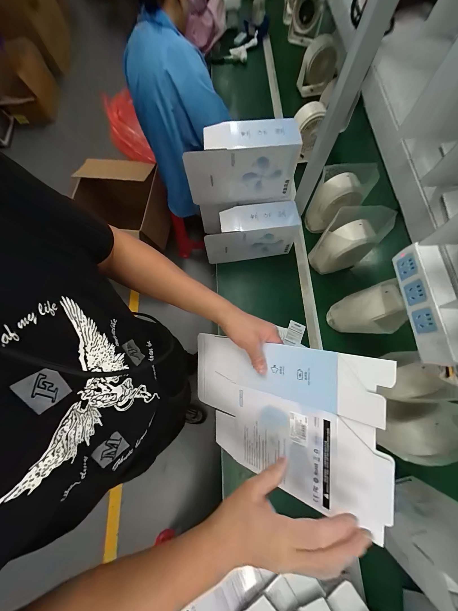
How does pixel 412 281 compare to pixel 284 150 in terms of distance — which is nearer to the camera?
pixel 412 281

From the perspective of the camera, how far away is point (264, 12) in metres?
1.19

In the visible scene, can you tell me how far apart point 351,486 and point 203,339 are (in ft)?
1.12

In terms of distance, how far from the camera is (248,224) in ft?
2.11

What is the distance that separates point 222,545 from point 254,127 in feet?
2.58

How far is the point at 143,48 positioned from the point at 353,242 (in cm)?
96.5

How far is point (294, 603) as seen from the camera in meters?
0.44

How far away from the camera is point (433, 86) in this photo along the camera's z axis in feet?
0.97

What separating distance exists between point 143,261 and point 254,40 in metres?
1.58

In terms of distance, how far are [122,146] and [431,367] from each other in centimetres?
182.2

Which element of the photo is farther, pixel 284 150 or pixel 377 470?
pixel 284 150

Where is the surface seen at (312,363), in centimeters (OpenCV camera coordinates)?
(12.8, 9.0, 32.5)

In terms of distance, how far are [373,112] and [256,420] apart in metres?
1.07

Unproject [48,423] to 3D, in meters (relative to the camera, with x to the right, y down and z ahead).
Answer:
(-0.164, 0.107, 0.191)

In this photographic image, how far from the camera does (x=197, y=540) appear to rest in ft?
0.86

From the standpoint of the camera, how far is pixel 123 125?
1.27m

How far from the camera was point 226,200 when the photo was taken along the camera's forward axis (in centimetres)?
64.4

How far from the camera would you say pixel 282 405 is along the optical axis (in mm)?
358

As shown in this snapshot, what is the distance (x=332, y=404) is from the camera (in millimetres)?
310

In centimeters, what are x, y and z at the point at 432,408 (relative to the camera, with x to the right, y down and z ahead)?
(45.6, 23.1, 47.2)

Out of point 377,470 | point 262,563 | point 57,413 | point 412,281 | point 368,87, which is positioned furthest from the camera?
point 368,87

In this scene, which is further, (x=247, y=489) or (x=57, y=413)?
(x=247, y=489)

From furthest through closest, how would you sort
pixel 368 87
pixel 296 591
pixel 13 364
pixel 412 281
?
pixel 368 87 > pixel 296 591 > pixel 412 281 > pixel 13 364
